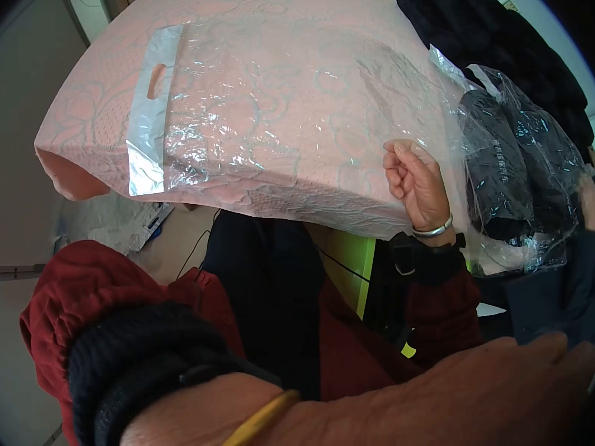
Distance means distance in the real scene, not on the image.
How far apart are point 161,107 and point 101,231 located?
83.9 cm

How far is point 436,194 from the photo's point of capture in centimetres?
23.0

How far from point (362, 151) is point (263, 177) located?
5.40 inches

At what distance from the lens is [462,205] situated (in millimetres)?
339

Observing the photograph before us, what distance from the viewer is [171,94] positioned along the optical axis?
0.226m

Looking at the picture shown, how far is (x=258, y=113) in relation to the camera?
255 millimetres

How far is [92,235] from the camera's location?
0.702 metres

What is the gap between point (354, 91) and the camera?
1.004 feet

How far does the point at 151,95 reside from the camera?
0.215 metres

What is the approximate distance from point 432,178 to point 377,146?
0.097m

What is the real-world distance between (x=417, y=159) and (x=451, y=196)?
0.568 ft

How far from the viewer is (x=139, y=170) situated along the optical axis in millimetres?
210

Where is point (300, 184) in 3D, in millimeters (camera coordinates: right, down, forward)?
(3, -46, 274)

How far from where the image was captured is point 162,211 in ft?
2.772

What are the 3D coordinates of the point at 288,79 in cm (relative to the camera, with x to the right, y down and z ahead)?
(-0.8, -20.2, 27.6)

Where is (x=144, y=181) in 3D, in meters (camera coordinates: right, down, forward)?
(-0.171, -0.049, 0.213)
